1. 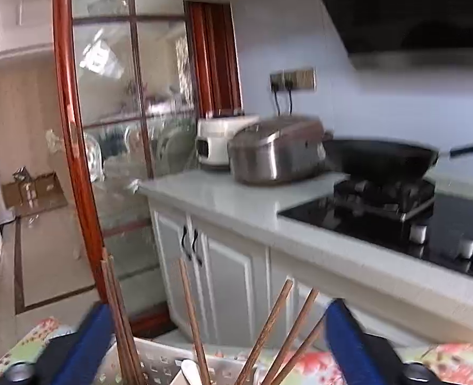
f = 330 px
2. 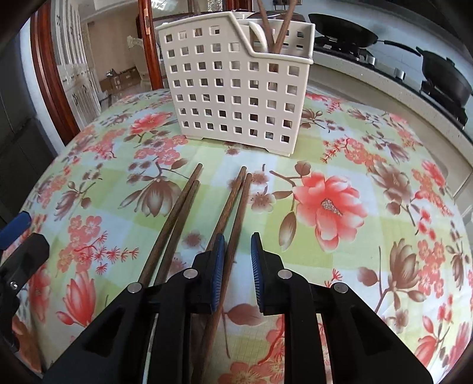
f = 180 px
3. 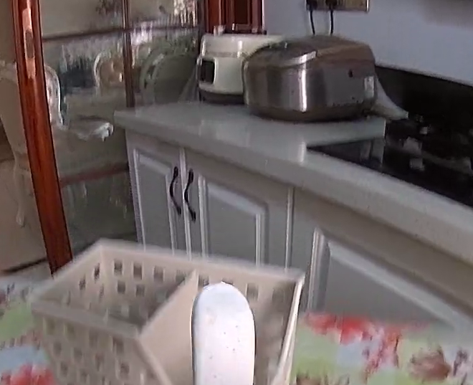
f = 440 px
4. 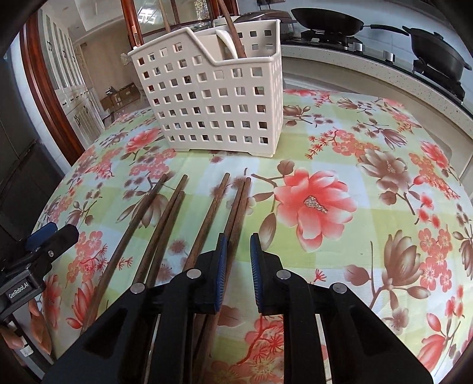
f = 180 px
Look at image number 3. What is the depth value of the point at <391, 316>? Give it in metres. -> Estimated at 0.6 m.
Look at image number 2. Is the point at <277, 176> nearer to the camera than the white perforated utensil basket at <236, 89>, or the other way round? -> the white perforated utensil basket at <236, 89>
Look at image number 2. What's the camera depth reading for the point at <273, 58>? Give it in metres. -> The camera is 0.1 m from the point at <273, 58>.
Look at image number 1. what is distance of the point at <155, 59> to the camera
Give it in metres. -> I'd estimate 1.4 m.
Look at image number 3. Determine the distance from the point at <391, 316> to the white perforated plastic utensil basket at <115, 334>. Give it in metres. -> ~0.5 m
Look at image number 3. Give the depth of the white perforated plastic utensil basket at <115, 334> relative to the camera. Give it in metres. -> Estimated at 0.2 m.
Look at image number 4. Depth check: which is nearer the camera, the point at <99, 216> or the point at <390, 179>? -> The point at <390, 179> is the nearer one.
